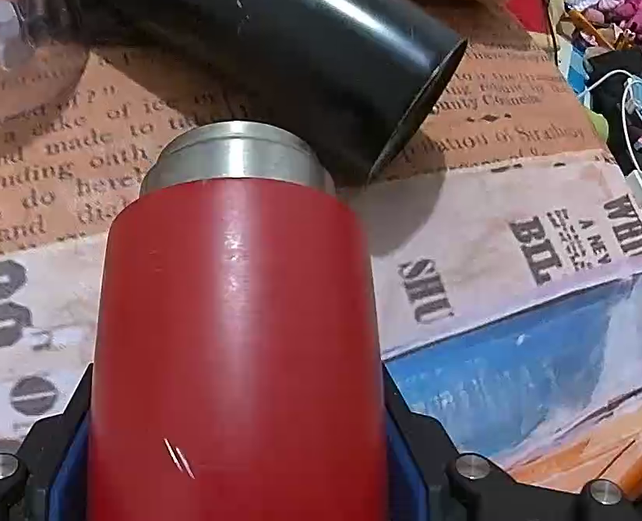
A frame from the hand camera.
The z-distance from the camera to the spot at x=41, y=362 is 12.4 cm.
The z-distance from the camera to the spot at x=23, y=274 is 13.3 cm.
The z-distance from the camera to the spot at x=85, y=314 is 13.4 cm.
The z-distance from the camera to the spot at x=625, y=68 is 58.5 cm.
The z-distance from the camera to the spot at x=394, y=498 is 8.6 cm.
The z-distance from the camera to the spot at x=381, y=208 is 17.6 cm.
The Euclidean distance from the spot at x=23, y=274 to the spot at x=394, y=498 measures 12.8 cm.
